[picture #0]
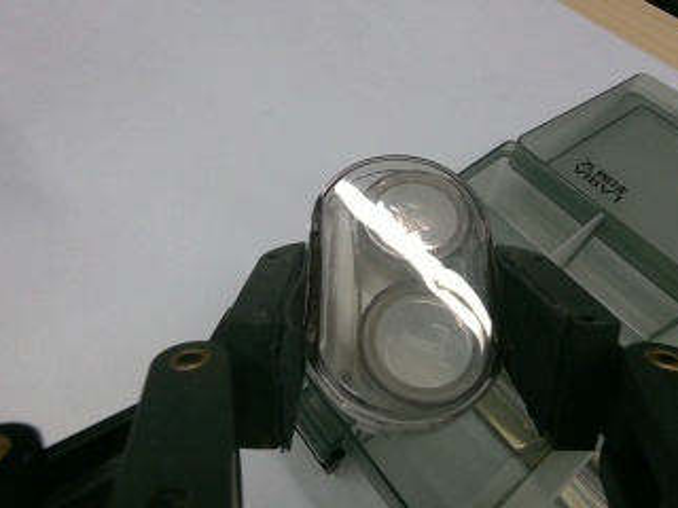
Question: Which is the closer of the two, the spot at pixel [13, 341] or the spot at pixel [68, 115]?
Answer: The spot at pixel [13, 341]

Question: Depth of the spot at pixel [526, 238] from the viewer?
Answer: 21.1 centimetres

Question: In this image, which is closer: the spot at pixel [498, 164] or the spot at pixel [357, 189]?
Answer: The spot at pixel [357, 189]

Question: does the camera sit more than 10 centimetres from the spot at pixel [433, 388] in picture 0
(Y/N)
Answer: N

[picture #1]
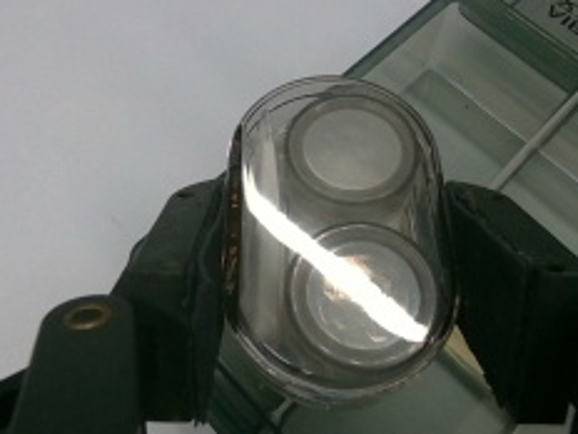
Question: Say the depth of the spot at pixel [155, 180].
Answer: 17.7 centimetres

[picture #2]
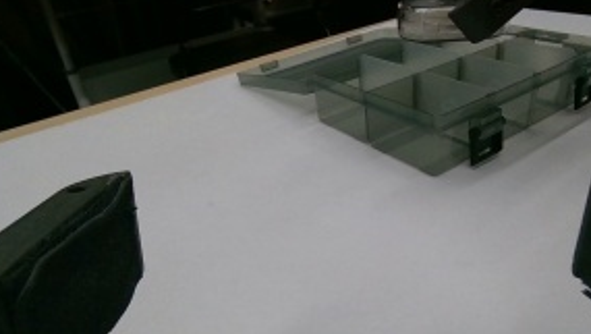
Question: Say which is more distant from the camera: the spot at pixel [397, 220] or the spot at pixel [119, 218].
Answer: The spot at pixel [397, 220]

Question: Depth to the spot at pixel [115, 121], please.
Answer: 42.3 centimetres

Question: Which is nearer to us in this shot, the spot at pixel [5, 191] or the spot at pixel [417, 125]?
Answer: The spot at pixel [417, 125]

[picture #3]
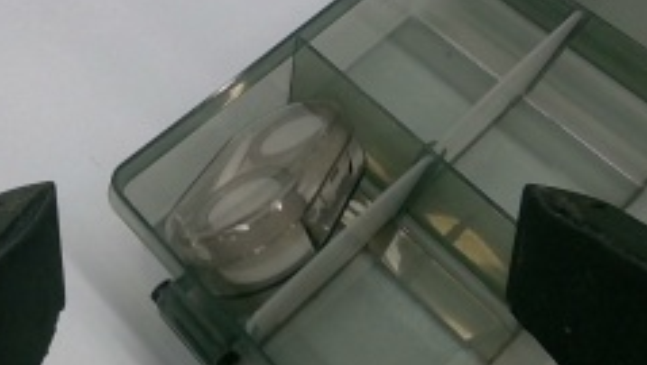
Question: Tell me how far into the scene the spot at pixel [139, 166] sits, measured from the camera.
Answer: 13.9 centimetres

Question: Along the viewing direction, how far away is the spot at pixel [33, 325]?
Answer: 8.2 centimetres

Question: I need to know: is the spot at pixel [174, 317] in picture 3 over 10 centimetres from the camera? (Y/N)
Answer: Y

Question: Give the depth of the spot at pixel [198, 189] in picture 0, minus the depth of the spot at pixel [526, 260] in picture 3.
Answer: 13.4 centimetres

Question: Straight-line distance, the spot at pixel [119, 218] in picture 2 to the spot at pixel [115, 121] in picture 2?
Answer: 36.7 centimetres

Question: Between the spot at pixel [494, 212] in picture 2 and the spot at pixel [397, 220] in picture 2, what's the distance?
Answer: 5.3 centimetres

